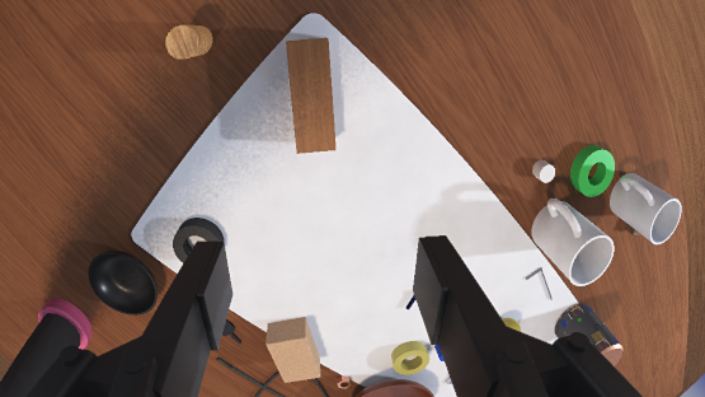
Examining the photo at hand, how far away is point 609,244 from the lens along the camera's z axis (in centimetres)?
38.6

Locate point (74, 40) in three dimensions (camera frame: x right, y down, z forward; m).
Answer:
(-0.290, -0.167, 0.304)

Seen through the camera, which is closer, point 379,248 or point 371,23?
point 371,23

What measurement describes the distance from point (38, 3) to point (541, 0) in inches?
21.60

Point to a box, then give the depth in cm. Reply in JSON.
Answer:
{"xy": [294, 350], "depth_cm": 44.8}

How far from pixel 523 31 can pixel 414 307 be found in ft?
1.189

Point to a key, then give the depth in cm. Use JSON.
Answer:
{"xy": [230, 331], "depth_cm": 47.4}

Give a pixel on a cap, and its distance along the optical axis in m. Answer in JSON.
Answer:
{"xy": [544, 171], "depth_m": 0.412}

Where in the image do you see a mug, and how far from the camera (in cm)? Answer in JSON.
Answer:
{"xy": [570, 242], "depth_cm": 38.8}

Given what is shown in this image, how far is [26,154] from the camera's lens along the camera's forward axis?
344 millimetres

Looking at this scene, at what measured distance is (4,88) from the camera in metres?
0.306

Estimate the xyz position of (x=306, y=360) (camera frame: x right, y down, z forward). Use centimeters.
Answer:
(-5.7, 20.7, 45.8)

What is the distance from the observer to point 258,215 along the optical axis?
0.410m

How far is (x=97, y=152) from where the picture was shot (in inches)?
14.10

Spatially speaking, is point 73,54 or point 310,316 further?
point 310,316

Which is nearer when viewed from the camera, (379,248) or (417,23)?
(417,23)

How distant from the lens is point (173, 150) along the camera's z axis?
0.371 m

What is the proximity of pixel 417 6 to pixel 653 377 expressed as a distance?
108.9 centimetres

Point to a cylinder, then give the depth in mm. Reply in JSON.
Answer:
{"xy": [188, 41], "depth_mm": 280}

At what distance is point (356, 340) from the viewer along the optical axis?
1.655ft

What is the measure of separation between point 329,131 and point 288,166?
0.229ft

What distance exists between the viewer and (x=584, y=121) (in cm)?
41.1

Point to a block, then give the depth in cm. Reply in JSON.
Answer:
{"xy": [311, 94], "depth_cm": 32.8}
